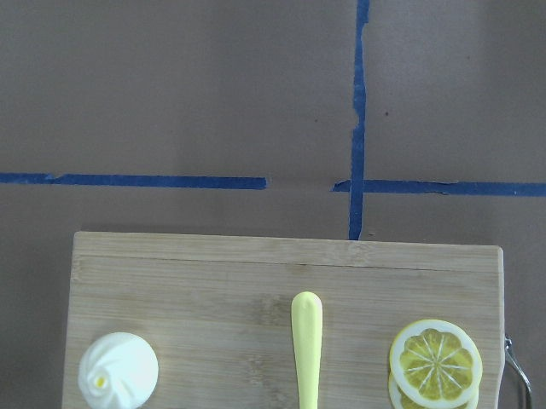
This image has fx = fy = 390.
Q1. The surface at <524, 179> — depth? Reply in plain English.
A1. Relative to the camera, the surface at <524, 179> sits at a depth of 0.288 metres.

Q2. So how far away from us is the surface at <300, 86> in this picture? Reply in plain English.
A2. The distance from the camera to the surface at <300, 86> is 0.323 metres.

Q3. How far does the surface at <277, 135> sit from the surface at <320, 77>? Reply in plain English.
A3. A string stretched from the surface at <320, 77> to the surface at <277, 135> would measure 0.058 metres.

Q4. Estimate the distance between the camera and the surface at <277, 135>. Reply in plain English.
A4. The distance from the camera to the surface at <277, 135> comes out to 0.324 metres.

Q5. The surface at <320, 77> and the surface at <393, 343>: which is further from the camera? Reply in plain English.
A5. Of the two, the surface at <320, 77> and the surface at <393, 343>, the farther is the surface at <320, 77>.

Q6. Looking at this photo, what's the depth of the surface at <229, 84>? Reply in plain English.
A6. The surface at <229, 84> lies at roughly 0.335 metres from the camera.

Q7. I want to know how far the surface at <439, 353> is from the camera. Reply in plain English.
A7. The distance between the lens and the surface at <439, 353> is 0.267 metres.

